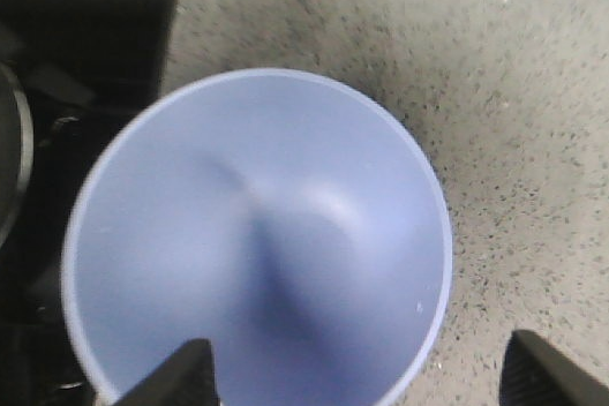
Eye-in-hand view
forward end effector travel left to the light blue bowl at <262, 217> (inches) = 6.4
the light blue bowl at <262, 217> left-right relation to gripper = left
